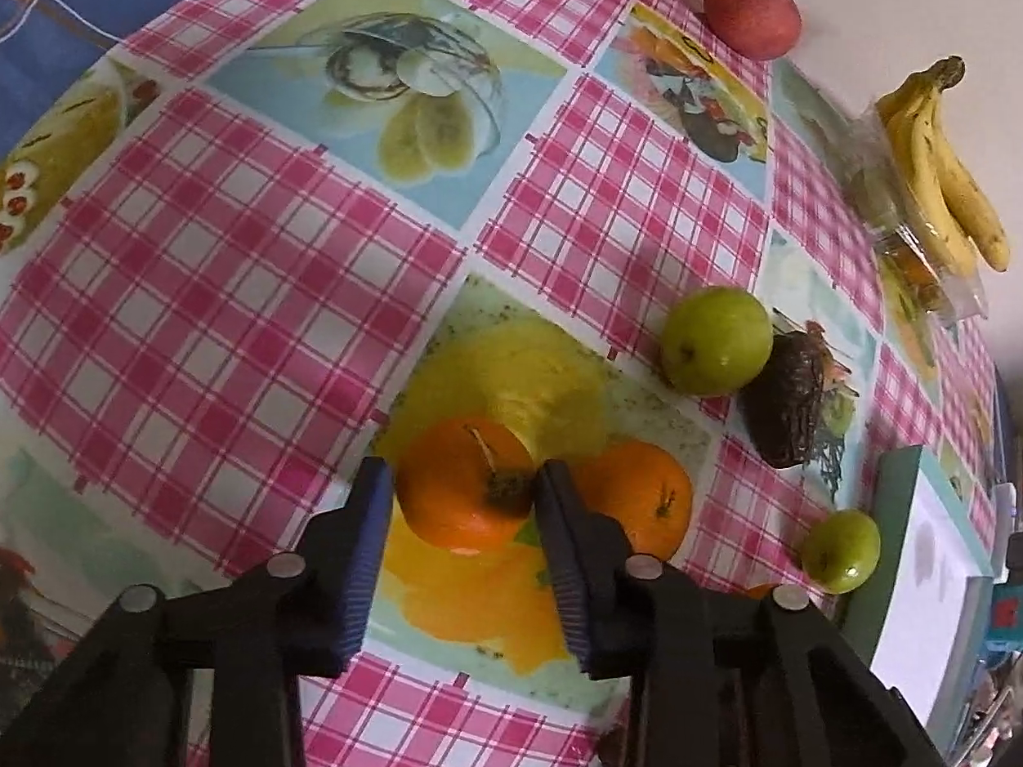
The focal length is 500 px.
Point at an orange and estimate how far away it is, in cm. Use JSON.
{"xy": [465, 477], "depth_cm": 11.4}
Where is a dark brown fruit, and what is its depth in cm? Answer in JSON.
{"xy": [783, 403], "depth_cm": 16.8}
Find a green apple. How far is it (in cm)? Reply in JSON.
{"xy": [715, 348], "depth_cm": 15.0}
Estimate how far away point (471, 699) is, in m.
0.123
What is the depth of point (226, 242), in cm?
14.1
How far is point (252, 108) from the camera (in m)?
0.157
